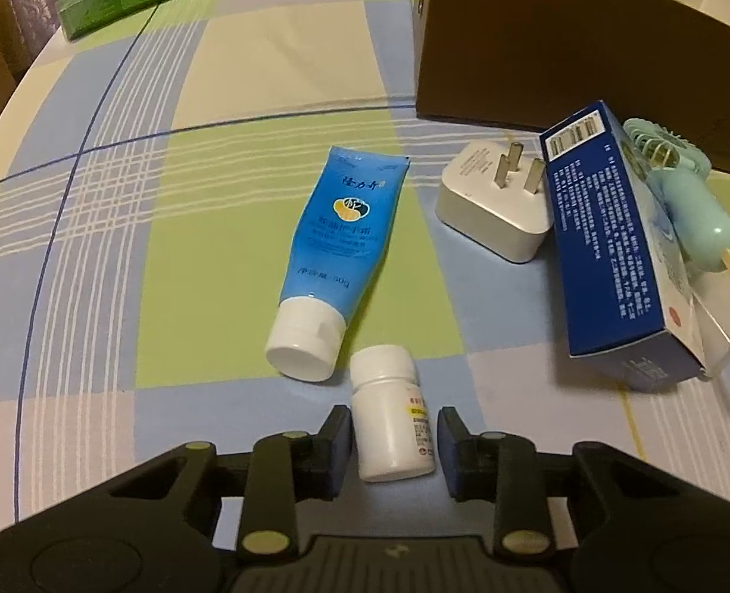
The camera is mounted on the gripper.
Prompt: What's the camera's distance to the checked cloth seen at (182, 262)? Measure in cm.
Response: About 21.1 centimeters.

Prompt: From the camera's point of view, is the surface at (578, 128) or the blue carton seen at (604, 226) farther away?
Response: My answer is the surface at (578, 128).

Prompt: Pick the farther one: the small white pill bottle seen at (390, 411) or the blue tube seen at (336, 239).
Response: It would be the blue tube.

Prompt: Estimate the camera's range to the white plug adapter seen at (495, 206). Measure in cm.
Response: I'd say 19.6 centimeters.

